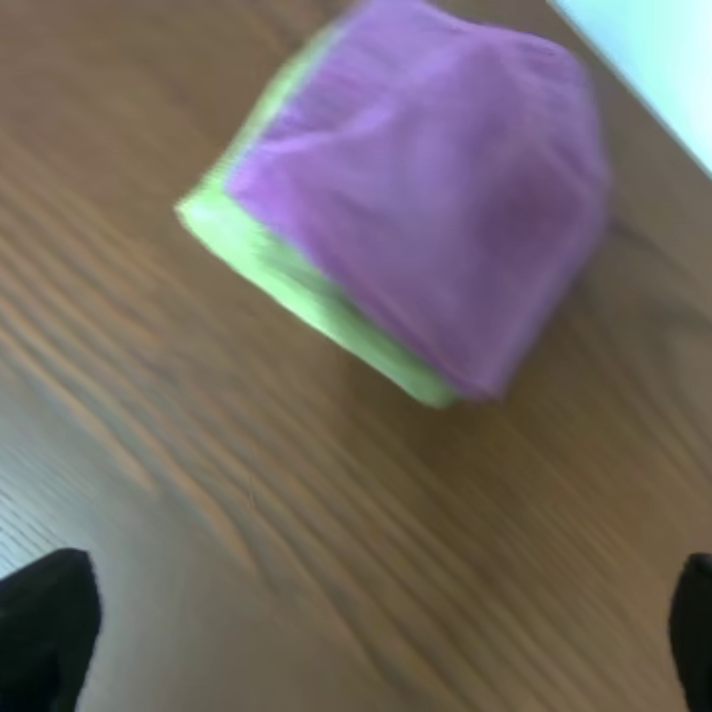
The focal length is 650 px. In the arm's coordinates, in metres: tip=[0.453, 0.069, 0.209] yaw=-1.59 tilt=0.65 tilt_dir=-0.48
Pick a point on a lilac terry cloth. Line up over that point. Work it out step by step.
Lilac terry cloth: pixel (424, 175)
Spot straight below the gripper: (225, 480)
Offset right in the image: about 0.072 m
Offset up in the image: about 0.133 m
Image right, in the arm's axes = (cos(yaw), sin(yaw)) = (cos(-1.59), sin(-1.59)) = (-0.019, -1.000)
Image up, in the arm's axes = (-sin(yaw), cos(yaw)) = (1.000, -0.019)
Move = offset right * image right + offset up * image up = 0.072 * (-0.019, -1.000) + 0.133 * (1.000, -0.019) = (0.132, -0.075) m
Target = tip + move = (0.453, 0.069) + (0.132, -0.075) = (0.585, -0.006) m
Distance to move = sqrt(0.132^2 + (-0.075)^2) = 0.152 m
Already lined up (within 0.02 m)? 0.152 >= 0.02, so no
